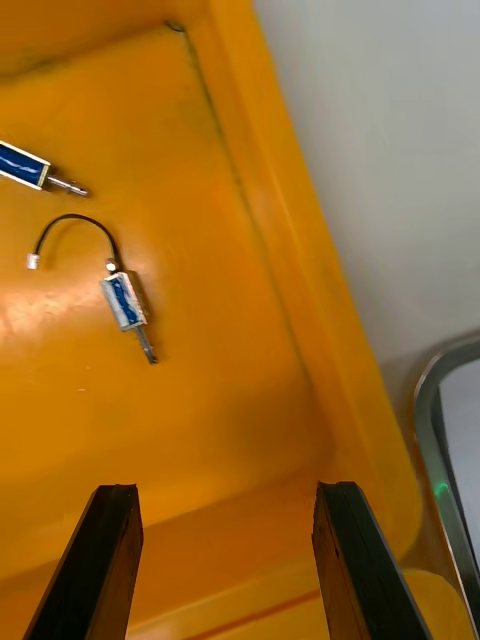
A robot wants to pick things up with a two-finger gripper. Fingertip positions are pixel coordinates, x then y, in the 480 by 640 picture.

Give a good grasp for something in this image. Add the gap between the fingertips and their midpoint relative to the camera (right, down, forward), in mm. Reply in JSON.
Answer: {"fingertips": [[107, 333], [167, 305]], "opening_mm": 38, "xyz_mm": [-53, 5, 223]}

